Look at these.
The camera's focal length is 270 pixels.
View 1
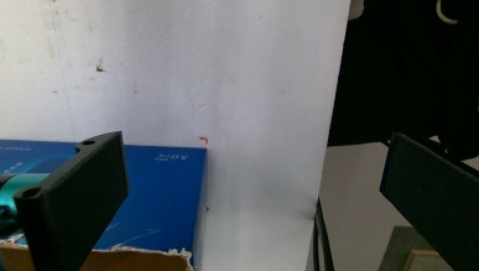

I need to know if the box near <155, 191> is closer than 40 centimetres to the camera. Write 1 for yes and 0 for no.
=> 1
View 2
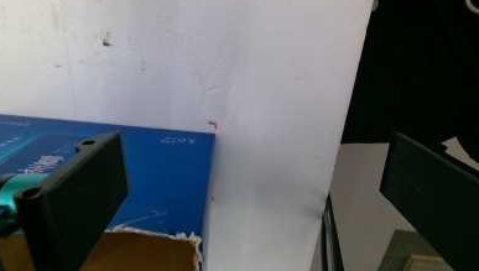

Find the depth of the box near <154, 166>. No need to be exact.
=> The box near <154, 166> sits about 21 centimetres away.
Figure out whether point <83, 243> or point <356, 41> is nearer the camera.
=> I'd say point <83, 243>.
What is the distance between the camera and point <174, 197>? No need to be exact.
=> Its depth is about 18 centimetres.
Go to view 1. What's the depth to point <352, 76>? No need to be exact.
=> Approximately 37 centimetres.
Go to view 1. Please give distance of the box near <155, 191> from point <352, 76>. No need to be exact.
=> Around 30 centimetres, point to point.
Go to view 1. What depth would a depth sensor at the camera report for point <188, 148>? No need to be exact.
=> Point <188, 148> sits about 31 centimetres away.
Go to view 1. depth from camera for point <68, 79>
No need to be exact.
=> 27 centimetres, roughly.
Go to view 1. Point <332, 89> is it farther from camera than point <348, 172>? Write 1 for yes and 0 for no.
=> 0
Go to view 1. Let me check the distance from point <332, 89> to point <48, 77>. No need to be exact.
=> It comes to 30 centimetres.
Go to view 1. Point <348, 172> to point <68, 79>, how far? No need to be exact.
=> Approximately 93 centimetres.
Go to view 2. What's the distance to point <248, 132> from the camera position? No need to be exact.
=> Its depth is about 29 centimetres.
